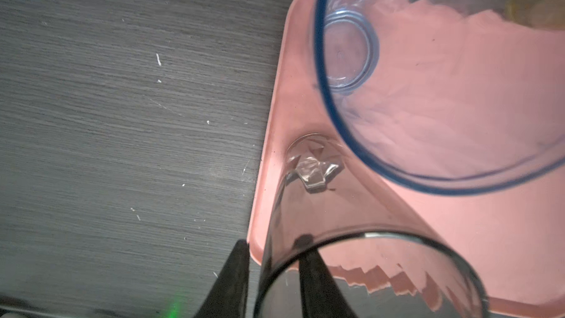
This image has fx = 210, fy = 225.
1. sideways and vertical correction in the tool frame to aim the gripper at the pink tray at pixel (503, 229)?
25.0 cm to the right, 10.1 cm down
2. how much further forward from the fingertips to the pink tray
About 9.3 cm
